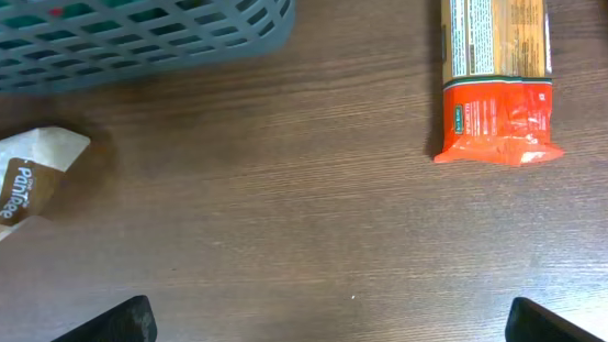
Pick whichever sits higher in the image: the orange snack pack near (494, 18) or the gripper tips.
The orange snack pack near (494, 18)
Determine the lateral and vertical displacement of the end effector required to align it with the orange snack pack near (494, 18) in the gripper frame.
Right by 13.3 cm and up by 7.5 cm
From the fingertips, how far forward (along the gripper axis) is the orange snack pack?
25.3 cm
